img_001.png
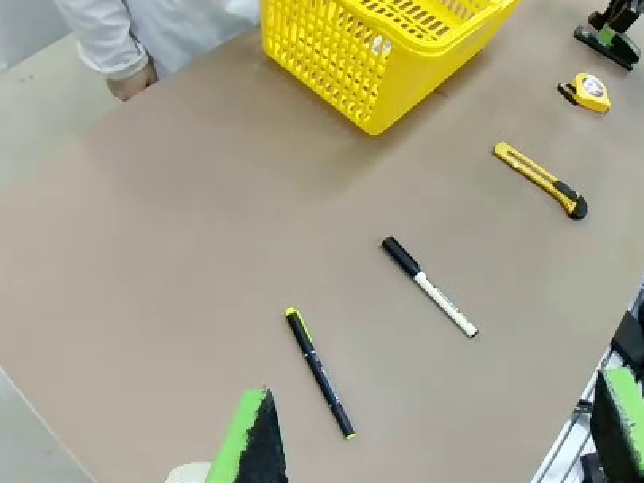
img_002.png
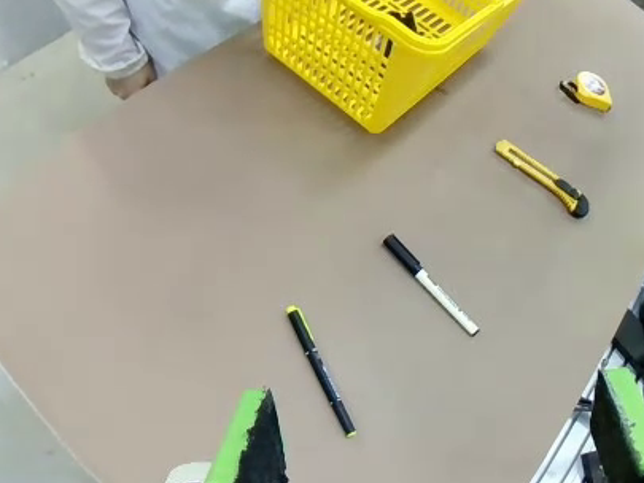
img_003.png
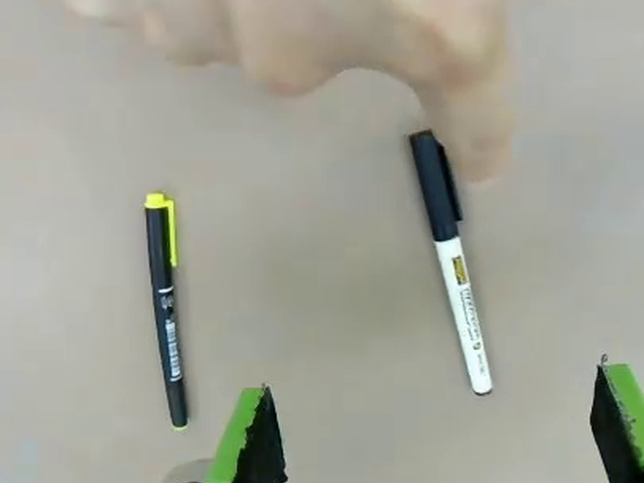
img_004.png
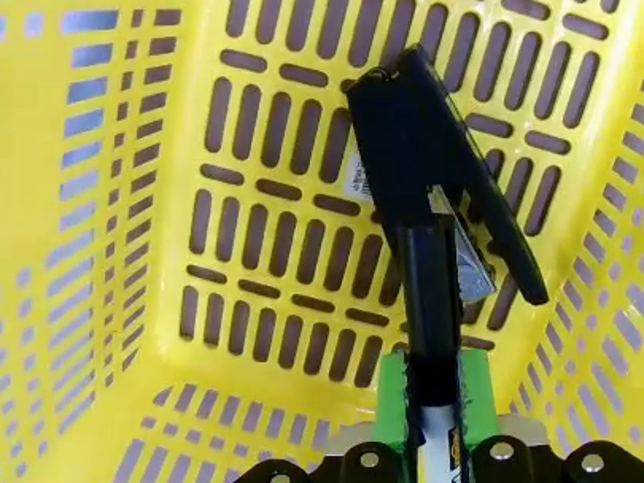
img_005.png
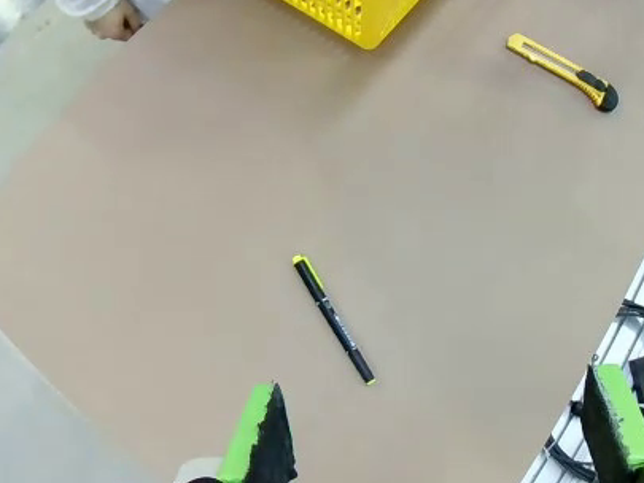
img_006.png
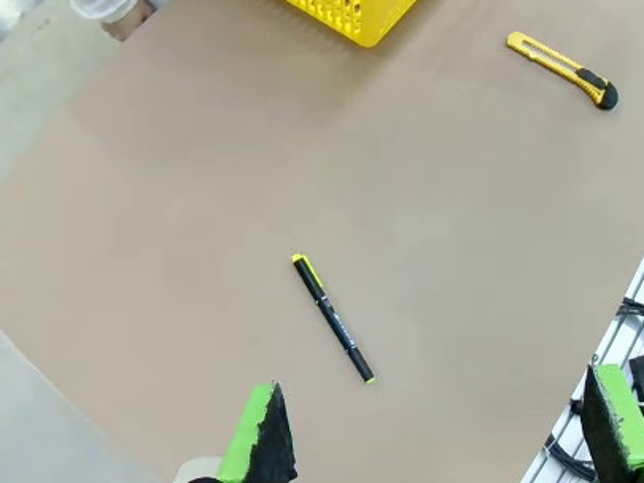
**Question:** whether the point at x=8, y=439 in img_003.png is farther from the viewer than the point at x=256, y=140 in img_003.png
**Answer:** Yes

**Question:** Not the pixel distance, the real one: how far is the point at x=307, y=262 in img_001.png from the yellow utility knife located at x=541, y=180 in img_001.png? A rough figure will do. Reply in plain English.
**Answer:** The distance separating the point at x=307, y=262 in img_001.png and the yellow utility knife located at x=541, y=180 in img_001.png is roughly 13 inches.

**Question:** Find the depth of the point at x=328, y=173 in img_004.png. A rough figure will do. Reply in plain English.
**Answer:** Seen from the camera, the point at x=328, y=173 in img_004.png lies at a depth of 10 inches.

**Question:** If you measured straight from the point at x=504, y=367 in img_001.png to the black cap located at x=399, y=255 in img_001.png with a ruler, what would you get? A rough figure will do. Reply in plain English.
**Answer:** From the point at x=504, y=367 in img_001.png to the black cap located at x=399, y=255 in img_001.png it is 6 inches.

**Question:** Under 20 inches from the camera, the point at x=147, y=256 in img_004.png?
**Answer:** Yes

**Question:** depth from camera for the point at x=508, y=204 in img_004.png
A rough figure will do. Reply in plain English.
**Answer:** The scene depth at the point at x=508, y=204 in img_004.png is 9 inches.

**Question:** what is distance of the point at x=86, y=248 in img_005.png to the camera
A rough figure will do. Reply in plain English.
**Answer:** Along the camera's viewing axis, the point at x=86, y=248 in img_005.png is 21 inches out.

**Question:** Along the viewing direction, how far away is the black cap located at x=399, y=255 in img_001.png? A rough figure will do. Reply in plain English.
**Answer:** The black cap located at x=399, y=255 in img_001.png is at a depth of 23 inches.

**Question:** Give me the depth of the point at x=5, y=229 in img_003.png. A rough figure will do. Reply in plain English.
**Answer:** The point at x=5, y=229 in img_003.png appears at a camera distance of 12 inches.

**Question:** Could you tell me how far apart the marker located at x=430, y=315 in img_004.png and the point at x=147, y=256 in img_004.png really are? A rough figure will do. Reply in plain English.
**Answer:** From the marker located at x=430, y=315 in img_004.png to the point at x=147, y=256 in img_004.png it is 7 inches.

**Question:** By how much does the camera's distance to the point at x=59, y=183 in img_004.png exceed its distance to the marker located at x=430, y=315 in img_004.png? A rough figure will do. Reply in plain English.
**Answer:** The distance from the camera to the point at x=59, y=183 in img_004.png minus the distance to the marker located at x=430, y=315 in img_004.png comes out to 2 inches.

